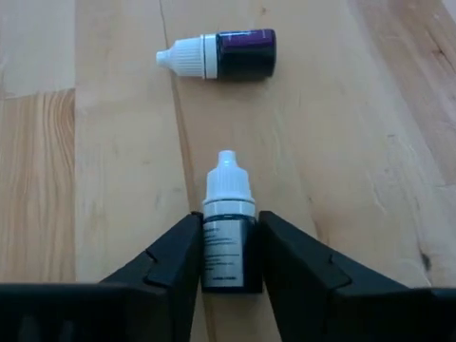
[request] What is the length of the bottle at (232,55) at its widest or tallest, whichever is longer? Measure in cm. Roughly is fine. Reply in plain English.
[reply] From one end to the other, the bottle at (232,55) is roughly 5 centimetres.
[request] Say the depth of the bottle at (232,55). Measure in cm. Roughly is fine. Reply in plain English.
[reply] The estimated depth of the bottle at (232,55) from the camera is 12 centimetres.
